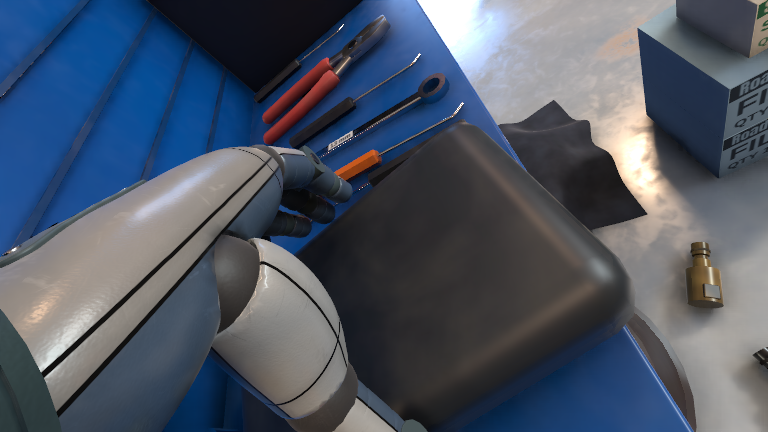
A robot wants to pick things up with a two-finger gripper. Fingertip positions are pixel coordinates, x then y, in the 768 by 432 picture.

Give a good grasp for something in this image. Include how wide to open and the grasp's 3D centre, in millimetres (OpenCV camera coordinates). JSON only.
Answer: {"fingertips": [[673, 288], [734, 291]], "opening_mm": 51, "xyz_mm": [354, 82, 405]}

